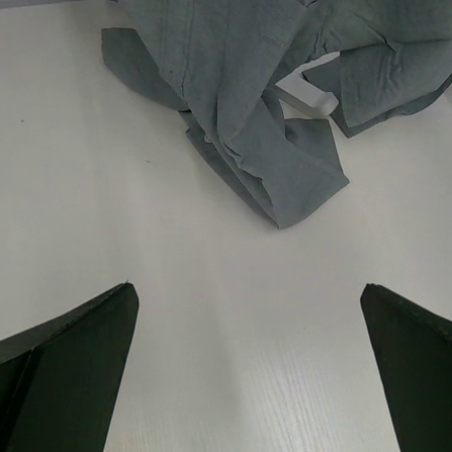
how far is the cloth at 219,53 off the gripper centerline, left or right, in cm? left: 3.3
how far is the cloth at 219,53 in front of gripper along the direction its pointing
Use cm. 27.7
